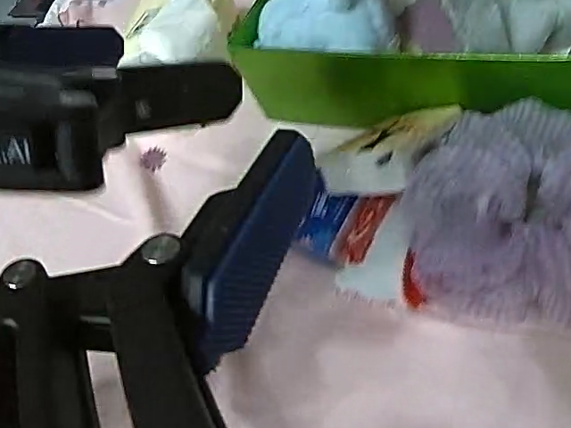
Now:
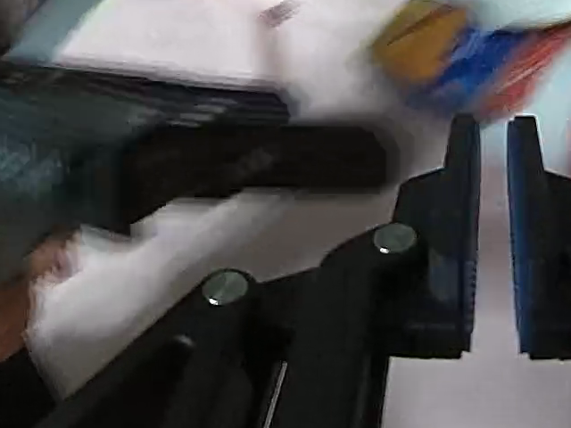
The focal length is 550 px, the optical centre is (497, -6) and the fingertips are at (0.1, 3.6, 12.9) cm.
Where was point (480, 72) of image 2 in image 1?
[330, 226]
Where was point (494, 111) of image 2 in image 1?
[344, 259]
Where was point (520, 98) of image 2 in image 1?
[359, 252]
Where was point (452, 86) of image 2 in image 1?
[308, 239]
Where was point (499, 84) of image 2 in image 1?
[345, 237]
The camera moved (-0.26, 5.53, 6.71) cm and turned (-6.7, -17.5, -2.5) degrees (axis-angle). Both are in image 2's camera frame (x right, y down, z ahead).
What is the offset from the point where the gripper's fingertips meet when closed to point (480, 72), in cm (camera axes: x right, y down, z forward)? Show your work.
Match in image 1: (330, 226)
Lens distortion: too large to triangulate
Estimated depth ≈ 21.1 cm
Right of the camera = (x − centre x) × depth / focal length = (480 − 497) × 21.1 / 550 = -0.7 cm
Down from the camera = (y − centre y) × depth / focal length = (72 − (-6)) × 21.1 / 550 = 3.0 cm
Offset = (right, down, depth) − fingertips = (-0.7, 3.0, 21.1) − (0.1, 3.6, 12.9) = (-0.8, -0.6, 8.2) cm
Would the fingertips close on that exact spot? no
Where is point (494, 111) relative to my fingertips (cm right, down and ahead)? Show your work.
Match in image 1: (344, 259)
Lens distortion: too large to triangulate
Estimated depth ≈ 19.4 cm
Right of the camera = (x − centre x) × depth / focal length = (494 − 497) × 19.4 / 550 = -0.1 cm
Down from the camera = (y − centre y) × depth / focal length = (111 − (-6)) × 19.4 / 550 = 4.1 cm
Offset = (right, down, depth) − fingertips = (-0.1, 4.1, 19.4) − (0.1, 3.6, 12.9) = (-0.2, 0.5, 6.5) cm
Would the fingertips close on that exact spot? no
